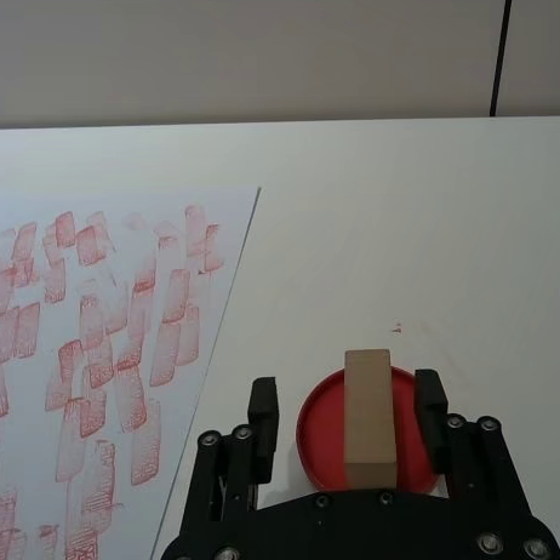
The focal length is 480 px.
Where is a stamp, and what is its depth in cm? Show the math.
Pixel: (367, 430)
Edge pixels: (344, 418), (393, 418)
Size in the image = 393 - 344 = 49 px
True size ~ 1.7 cm
Distance from the camera = focal length * true size / size in the image = 480 * 1.7 / 49 = 16.7 cm
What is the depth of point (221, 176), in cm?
35.2
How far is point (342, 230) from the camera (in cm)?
30.2
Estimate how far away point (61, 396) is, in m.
0.24
